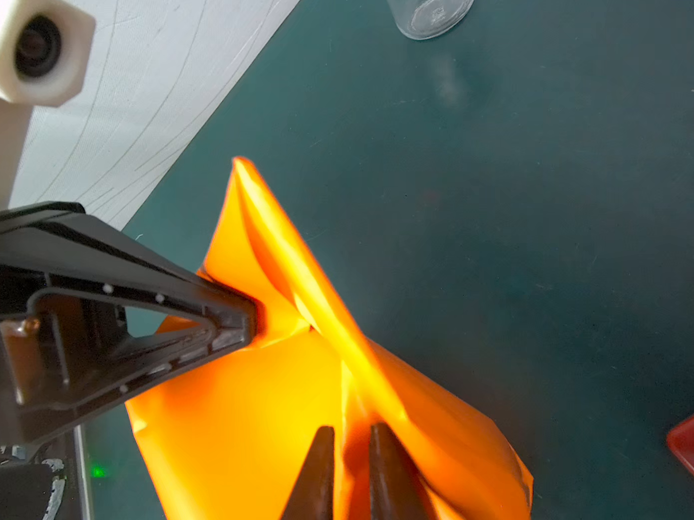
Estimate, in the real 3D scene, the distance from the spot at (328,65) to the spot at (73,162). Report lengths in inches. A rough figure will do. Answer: Straight line: 16 inches.
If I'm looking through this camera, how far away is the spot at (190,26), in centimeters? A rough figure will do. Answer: The spot at (190,26) sits about 49 centimeters away.
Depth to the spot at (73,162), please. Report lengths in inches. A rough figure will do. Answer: 19 inches.
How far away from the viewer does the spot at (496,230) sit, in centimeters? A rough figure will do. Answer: I'd estimate 24 centimeters.
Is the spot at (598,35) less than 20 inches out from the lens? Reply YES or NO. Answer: YES
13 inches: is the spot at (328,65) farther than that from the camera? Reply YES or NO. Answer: YES
